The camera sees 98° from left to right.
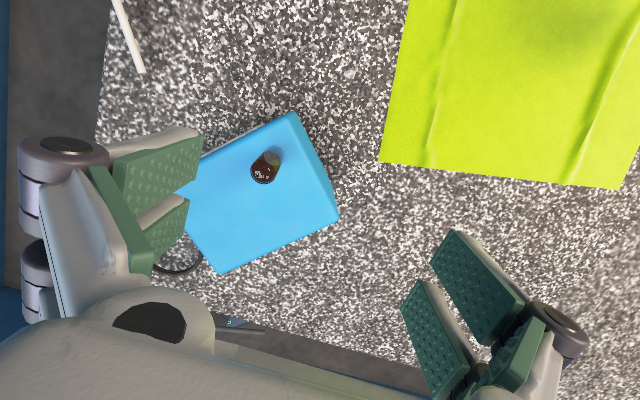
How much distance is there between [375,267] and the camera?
575mm

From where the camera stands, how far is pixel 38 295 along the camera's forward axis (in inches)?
2.83

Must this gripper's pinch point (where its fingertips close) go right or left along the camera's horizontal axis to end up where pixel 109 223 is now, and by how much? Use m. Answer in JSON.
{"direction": "left", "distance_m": 0.035}

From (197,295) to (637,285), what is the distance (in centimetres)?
95.0

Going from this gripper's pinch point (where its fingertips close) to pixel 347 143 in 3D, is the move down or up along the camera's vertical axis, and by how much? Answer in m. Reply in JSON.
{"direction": "up", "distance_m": 0.113}

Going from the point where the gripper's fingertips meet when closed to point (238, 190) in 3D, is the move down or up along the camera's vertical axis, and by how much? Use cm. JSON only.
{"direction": "up", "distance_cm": 2.6}

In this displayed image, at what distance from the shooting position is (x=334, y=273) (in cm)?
57.8

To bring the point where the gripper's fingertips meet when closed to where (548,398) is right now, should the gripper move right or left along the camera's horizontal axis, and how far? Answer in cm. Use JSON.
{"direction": "right", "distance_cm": 5.0}

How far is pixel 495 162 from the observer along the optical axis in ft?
1.662

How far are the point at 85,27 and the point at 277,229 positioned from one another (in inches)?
52.01

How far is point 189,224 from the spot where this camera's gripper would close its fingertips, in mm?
283

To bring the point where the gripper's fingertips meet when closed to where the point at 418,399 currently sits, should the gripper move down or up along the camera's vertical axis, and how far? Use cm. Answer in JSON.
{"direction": "down", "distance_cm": 1.7}

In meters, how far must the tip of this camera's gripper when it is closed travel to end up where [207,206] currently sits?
0.262

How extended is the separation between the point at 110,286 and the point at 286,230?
322 mm

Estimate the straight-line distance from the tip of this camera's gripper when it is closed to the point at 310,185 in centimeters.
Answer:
21.9

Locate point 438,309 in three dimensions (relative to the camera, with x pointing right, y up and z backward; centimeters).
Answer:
(5.0, -4.7, -11.9)

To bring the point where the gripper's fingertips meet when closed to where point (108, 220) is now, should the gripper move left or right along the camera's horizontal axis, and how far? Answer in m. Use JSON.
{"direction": "left", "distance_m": 0.035}

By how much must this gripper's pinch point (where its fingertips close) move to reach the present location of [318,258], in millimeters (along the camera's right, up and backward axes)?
(0, -103, -436)

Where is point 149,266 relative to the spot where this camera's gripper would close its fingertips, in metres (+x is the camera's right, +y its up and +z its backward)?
(-0.027, 0.003, 0.080)

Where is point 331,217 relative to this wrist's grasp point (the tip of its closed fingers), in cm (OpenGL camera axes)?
(1.8, -0.8, -23.2)
